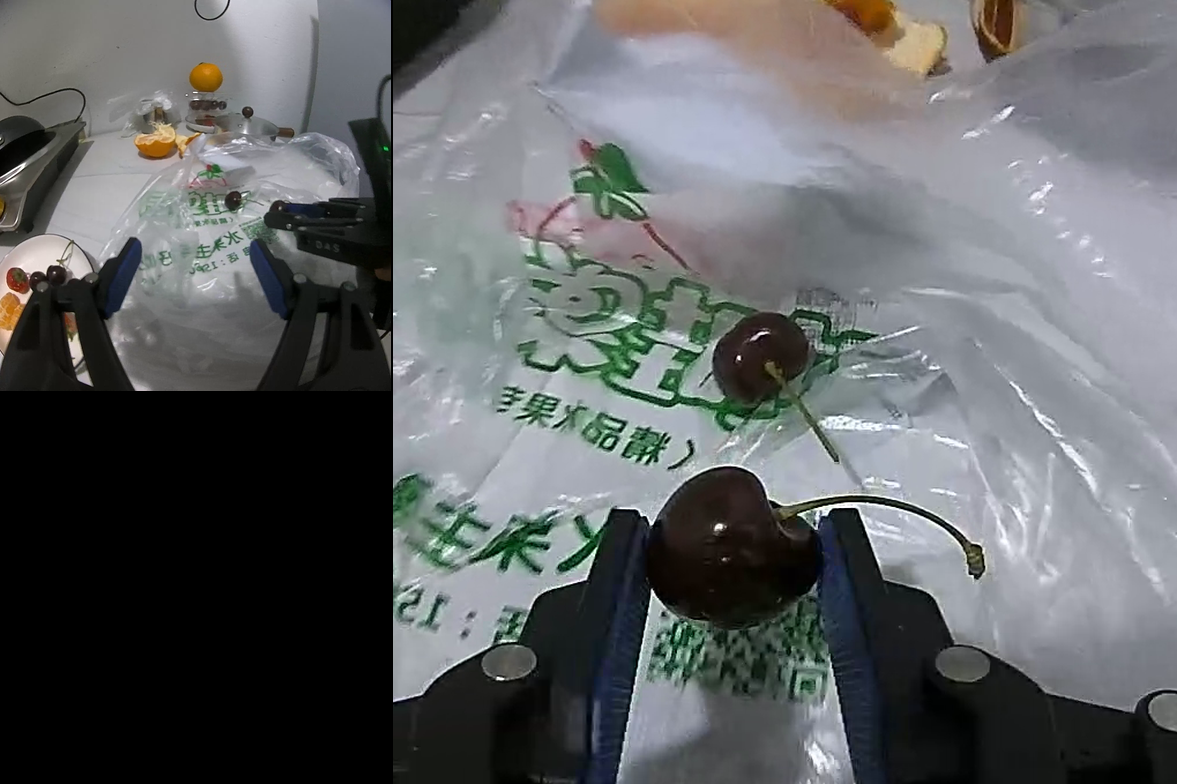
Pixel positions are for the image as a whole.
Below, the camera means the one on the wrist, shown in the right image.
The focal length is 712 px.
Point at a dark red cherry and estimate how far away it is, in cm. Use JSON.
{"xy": [732, 552], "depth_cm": 10.8}
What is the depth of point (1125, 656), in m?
0.13
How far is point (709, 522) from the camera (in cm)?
11.0
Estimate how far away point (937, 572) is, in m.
0.15
